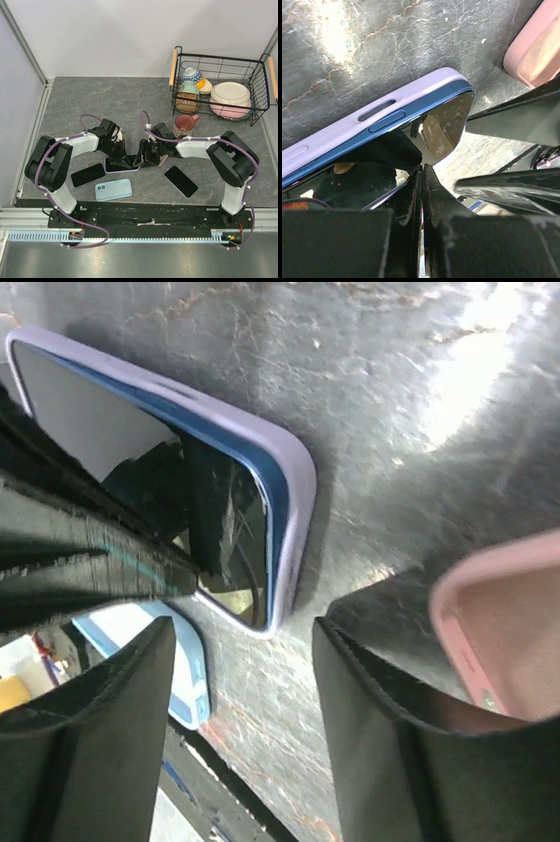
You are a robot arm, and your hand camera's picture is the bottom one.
Find the left/right offset of the empty pink phone case near (534, 620) relative to the tips of the gripper.
Answer: It's 6.3 cm right.
